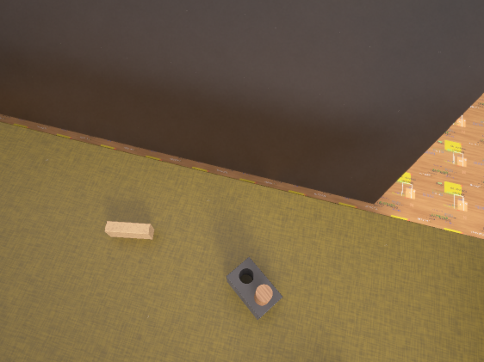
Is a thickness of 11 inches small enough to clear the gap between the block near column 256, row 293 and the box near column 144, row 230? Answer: No
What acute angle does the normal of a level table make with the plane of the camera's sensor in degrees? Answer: 66
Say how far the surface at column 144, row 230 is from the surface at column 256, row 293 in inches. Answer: 8
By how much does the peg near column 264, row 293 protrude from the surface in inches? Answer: 2
